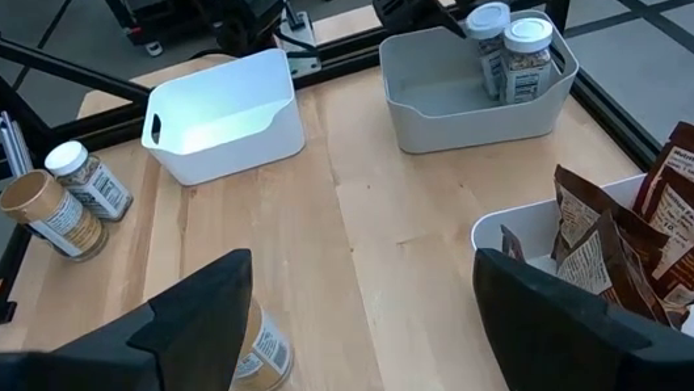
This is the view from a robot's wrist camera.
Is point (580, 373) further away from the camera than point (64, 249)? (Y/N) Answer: N
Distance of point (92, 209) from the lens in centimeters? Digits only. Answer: 51.2
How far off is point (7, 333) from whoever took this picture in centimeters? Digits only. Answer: 45.5
